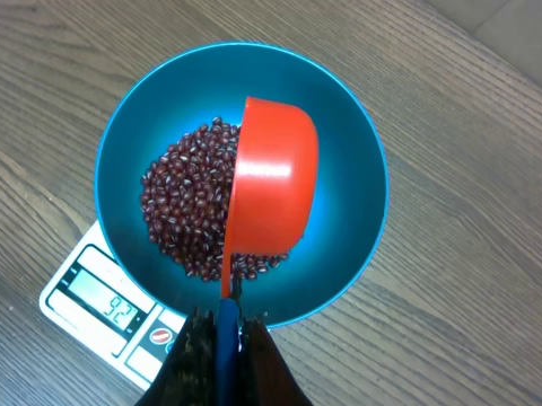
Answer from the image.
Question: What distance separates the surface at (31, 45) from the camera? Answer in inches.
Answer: Roughly 11.7 in

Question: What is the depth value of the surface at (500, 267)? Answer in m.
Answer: Roughly 0.340 m

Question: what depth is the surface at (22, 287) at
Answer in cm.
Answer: Roughly 26.3 cm

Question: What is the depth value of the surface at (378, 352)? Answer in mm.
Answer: Roughly 306 mm

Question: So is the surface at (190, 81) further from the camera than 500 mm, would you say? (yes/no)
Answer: No

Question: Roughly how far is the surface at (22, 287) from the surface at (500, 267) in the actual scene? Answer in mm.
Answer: Roughly 399 mm

